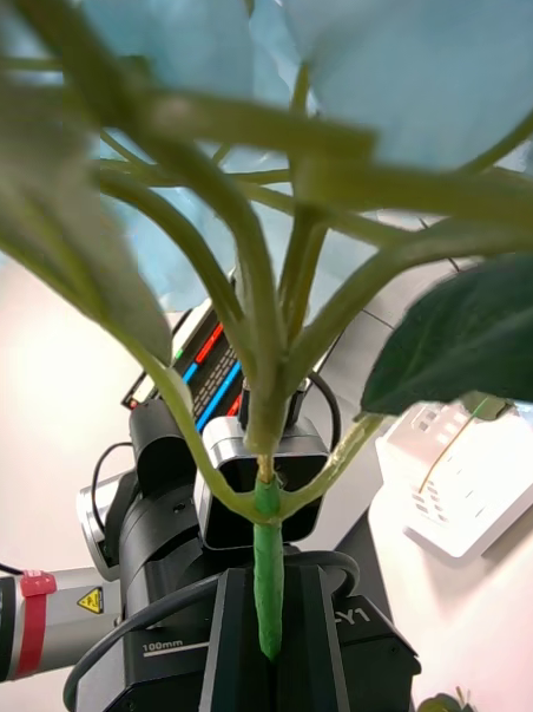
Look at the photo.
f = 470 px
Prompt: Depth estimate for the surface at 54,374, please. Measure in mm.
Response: approx. 2407 mm

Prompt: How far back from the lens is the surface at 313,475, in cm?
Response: approx. 15.5 cm

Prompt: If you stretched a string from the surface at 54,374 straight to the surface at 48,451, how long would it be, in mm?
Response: approx. 413 mm

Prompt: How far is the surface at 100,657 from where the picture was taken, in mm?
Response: approx. 152 mm

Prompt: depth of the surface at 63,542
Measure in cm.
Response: approx. 250.0 cm

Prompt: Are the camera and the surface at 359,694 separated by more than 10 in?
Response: no

